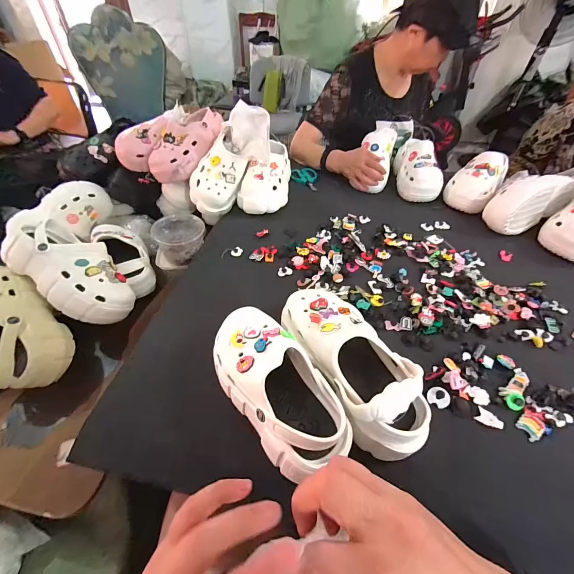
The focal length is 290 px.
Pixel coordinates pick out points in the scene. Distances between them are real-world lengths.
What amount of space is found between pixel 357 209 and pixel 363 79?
406mm

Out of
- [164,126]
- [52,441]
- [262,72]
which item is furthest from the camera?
[262,72]

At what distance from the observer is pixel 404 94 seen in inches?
39.00

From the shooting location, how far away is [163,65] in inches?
62.99

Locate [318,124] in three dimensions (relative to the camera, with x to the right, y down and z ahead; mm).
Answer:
(101, -528, 955)

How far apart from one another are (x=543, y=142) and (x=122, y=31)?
77.43 inches

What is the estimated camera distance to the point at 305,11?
7.098 feet

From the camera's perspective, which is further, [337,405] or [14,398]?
[14,398]

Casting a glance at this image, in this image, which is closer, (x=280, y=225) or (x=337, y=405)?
(x=337, y=405)

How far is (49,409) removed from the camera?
500 mm

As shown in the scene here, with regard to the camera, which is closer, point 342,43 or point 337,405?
point 337,405

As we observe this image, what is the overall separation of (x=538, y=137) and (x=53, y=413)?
1748 mm

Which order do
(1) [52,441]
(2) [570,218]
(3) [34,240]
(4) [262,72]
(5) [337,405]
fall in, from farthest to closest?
1. (4) [262,72]
2. (2) [570,218]
3. (3) [34,240]
4. (1) [52,441]
5. (5) [337,405]

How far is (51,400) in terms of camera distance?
509 millimetres

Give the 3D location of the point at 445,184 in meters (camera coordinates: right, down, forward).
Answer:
(0.436, -0.282, 0.810)

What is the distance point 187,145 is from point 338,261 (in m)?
0.500

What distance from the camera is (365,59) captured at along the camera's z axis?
891 mm

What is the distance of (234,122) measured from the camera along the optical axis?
720 mm

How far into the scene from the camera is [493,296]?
56.6cm

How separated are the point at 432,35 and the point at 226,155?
2.181ft

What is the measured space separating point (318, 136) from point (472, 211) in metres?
0.511

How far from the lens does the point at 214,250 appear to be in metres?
0.650

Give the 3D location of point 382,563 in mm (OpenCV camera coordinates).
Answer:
(48, 139, 149)
